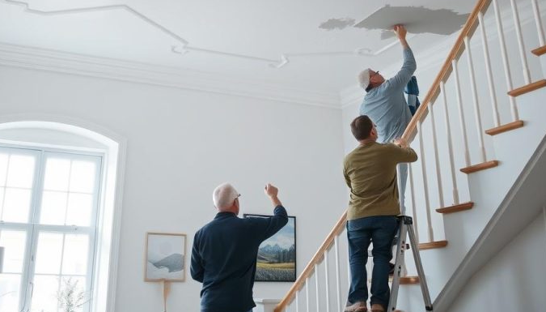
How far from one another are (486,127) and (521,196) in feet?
6.60

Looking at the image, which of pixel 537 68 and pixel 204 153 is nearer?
pixel 537 68

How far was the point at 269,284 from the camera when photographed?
6623 mm

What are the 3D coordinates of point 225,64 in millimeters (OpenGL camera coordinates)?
(-541, 1033, -6428)

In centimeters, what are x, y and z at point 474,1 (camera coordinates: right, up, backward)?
(173, 134, -505)

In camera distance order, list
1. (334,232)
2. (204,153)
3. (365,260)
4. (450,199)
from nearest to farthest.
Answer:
(365,260) < (334,232) < (450,199) < (204,153)

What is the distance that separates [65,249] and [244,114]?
8.45ft

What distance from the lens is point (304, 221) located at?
6984mm

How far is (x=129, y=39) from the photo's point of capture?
18.7ft

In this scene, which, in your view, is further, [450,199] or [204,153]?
[204,153]

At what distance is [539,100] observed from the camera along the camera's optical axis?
10.9 feet

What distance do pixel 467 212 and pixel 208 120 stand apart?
3.74 meters

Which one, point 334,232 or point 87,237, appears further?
point 87,237

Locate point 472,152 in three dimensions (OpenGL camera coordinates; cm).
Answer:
(180, 4, -538)

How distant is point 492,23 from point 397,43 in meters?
0.92

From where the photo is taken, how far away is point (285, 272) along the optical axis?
22.0 feet

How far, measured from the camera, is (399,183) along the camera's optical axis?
417cm

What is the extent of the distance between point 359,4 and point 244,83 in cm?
219

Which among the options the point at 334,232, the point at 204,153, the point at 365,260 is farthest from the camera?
the point at 204,153

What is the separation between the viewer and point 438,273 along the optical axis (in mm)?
3751

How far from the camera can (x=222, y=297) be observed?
3258 millimetres

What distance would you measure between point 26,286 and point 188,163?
214cm

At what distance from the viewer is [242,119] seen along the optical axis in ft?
22.8
